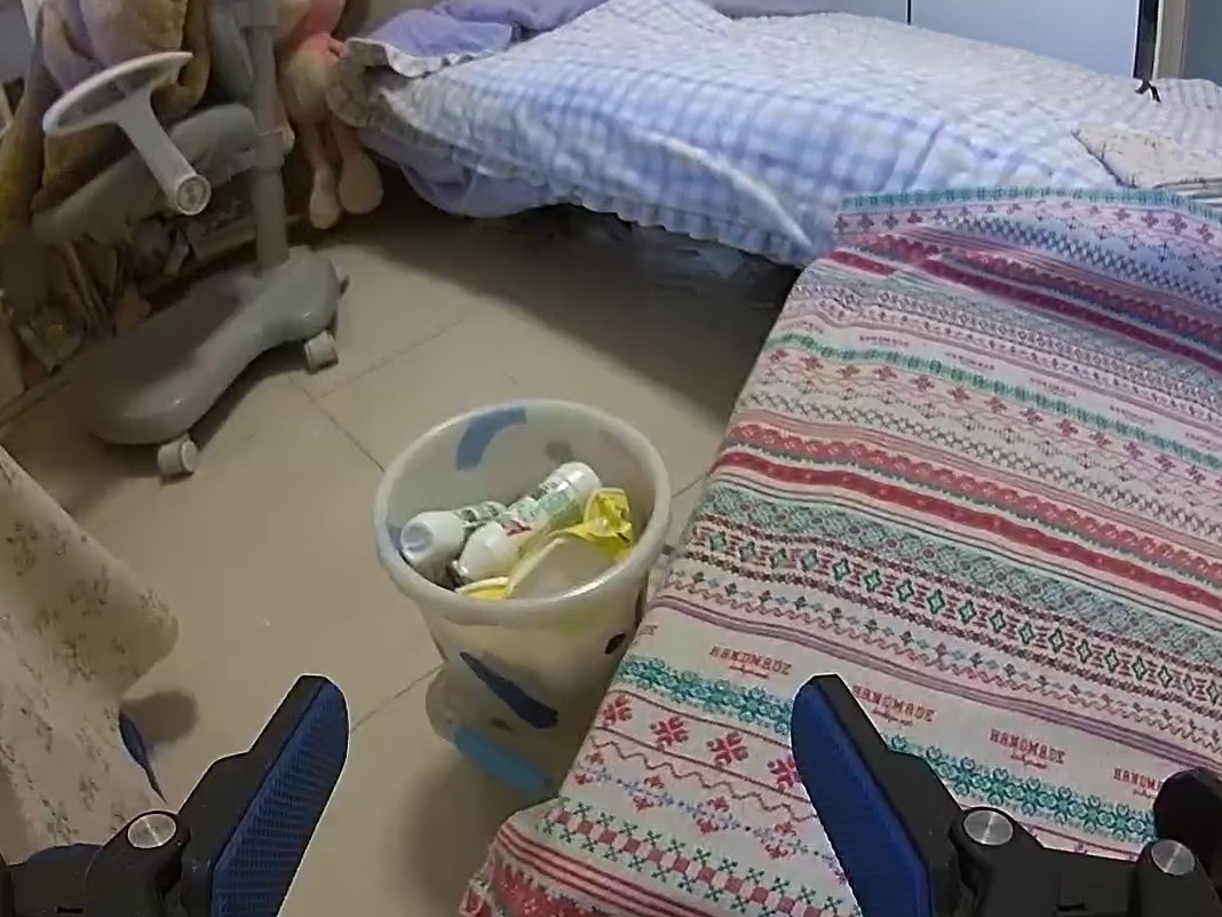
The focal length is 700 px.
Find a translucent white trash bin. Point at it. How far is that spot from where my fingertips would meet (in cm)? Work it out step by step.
Where the fingertips would meet: pixel (573, 683), depth: about 13.1 cm
Translucent white trash bin: pixel (522, 680), depth: about 40.4 cm
Forward = object depth - fingertip depth = 40.4 - 13.1 = 27.3 cm
Right of the fingertips: about -3.1 cm
Down from the fingertips: about 7.1 cm
Straight-line distance = sqrt(forward^2 + right^2 + down^2) = sqrt(27.3^2 + (-3.1)^2 + 7.1^2) = 28.4 cm
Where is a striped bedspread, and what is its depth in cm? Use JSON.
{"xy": [1049, 474], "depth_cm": 37.2}
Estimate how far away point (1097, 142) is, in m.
0.534
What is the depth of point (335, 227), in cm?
168.6
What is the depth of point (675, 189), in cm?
84.1
